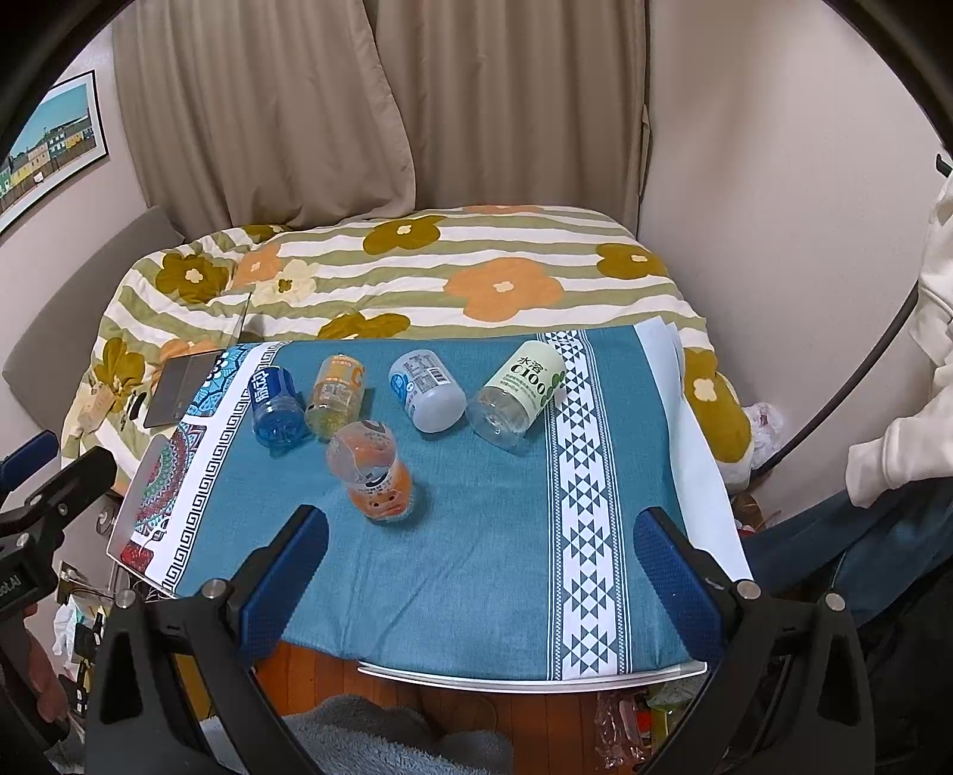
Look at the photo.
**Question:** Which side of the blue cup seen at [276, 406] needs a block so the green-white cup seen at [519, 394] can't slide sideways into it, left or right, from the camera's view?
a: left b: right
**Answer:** b

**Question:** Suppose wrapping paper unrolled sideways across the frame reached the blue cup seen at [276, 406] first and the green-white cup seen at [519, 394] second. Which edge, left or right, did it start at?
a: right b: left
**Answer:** b

